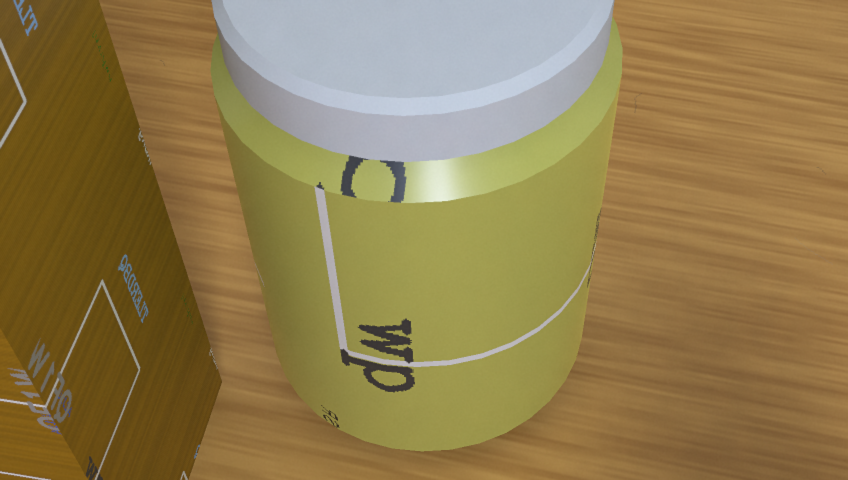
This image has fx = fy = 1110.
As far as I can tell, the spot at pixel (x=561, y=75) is 186 millimetres from the camera.
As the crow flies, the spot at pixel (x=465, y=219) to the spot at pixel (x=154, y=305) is 73 millimetres.
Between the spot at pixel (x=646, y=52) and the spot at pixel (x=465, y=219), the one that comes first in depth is the spot at pixel (x=465, y=219).
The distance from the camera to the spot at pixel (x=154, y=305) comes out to 229 millimetres.
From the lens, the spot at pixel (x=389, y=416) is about 251 millimetres away.
